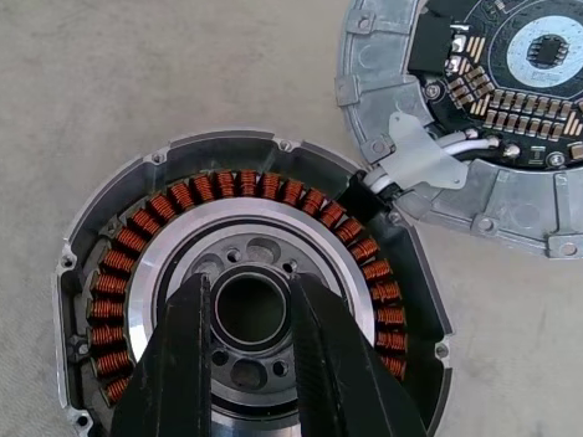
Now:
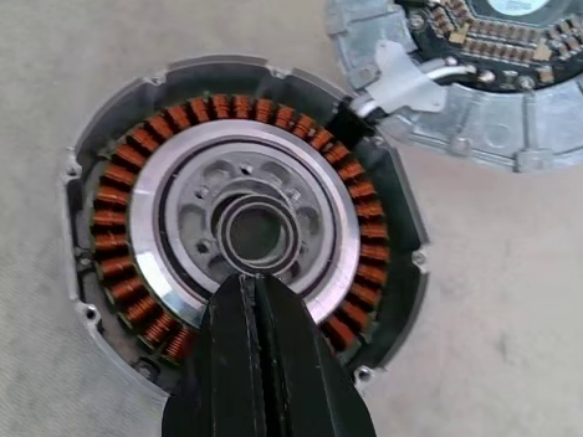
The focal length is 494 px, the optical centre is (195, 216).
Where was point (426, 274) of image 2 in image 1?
[450, 369]
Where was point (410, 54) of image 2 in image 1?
[427, 126]
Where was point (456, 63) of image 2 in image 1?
[478, 137]
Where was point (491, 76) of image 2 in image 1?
[517, 151]
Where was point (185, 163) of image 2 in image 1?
[187, 247]
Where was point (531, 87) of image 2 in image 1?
[561, 164]
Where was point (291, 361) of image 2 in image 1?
on the gripper
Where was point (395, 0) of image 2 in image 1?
[410, 70]
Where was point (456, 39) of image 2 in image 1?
[477, 111]
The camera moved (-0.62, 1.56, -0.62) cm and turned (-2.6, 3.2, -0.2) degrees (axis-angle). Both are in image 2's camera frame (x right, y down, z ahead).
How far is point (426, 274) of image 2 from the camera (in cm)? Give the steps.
In image 1: (450, 369)
Lens distortion: small
Without the rotation = (450, 369) rotated by (2.6, -3.2, 0.2) degrees = (413, 342)
Shift in y = 342 - 274 = 68 px
Pixels from centre = 342 - 216 = 126 px
Depth = (focal length * move down - pixels from centre * move ahead) / shift = (494 * 1.56 - 126 * (-0.62)) / 68 = (770.64 - (-78.12)) / 68 = 848.76 / 68 = 12.5 cm
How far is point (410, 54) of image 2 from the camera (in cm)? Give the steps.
In image 1: (427, 126)
Lens distortion: small
Without the rotation = (427, 126) rotated by (2.6, -3.2, 0.2) degrees = (396, 106)
Shift in y = 106 - 54 = 52 px
Pixels from centre = 106 - 216 = -110 px
Depth = (focal length * move down - pixels from centre * move ahead) / shift = (494 * 1.56 - (-110) * (-0.62)) / 52 = (770.64 - 68.2) / 52 = 702.44 / 52 = 13.5 cm
